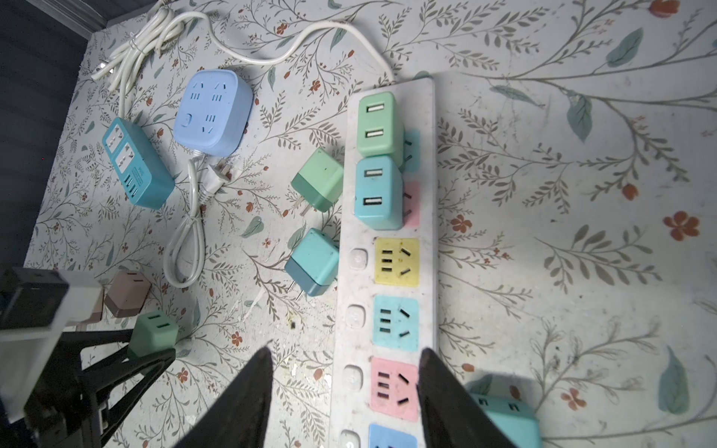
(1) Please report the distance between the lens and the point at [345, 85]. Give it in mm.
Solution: 276
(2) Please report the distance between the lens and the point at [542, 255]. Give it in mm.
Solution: 184
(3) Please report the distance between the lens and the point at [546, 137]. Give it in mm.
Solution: 196
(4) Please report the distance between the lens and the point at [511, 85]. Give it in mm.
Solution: 212
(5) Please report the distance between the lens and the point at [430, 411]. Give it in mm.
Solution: 82
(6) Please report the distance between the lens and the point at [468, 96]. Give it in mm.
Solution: 224
